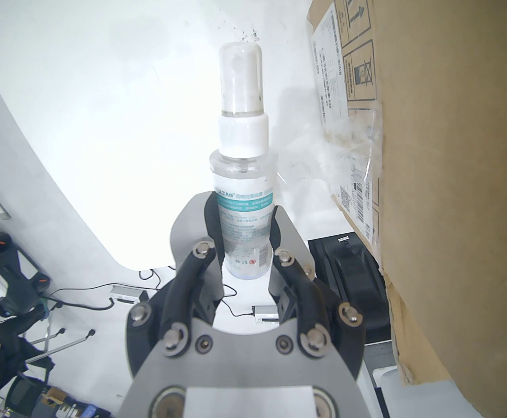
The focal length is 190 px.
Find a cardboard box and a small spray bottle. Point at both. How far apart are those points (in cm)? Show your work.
Cardboard box: pixel (439, 69), depth ≈ 6.2 cm
Small spray bottle: pixel (243, 163), depth ≈ 9.7 cm
Gap across the image ≈ 7.9 cm
Depth gap = 9.7 - 6.2 = 3.5 cm
Straight-line distance = sqrt(gap across the image^2 + depth gap^2) = sqrt(7.9^2 + 3.5^2) = 8.6 cm
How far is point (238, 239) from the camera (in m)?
0.124
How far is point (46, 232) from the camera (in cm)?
122.9
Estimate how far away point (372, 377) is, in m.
0.560
